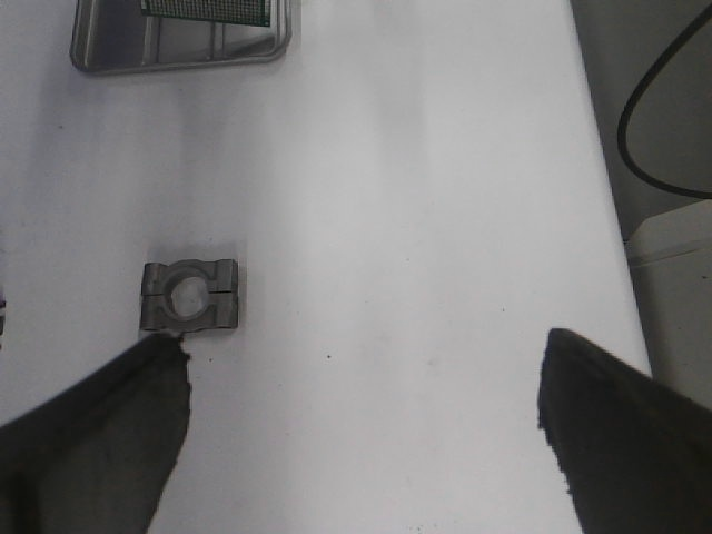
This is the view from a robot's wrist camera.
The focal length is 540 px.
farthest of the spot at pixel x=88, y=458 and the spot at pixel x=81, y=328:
the spot at pixel x=81, y=328
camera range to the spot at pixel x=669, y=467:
69 millimetres
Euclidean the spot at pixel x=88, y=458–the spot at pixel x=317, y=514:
229 millimetres
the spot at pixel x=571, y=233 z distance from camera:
308 millimetres
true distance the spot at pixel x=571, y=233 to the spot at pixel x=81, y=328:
283 millimetres
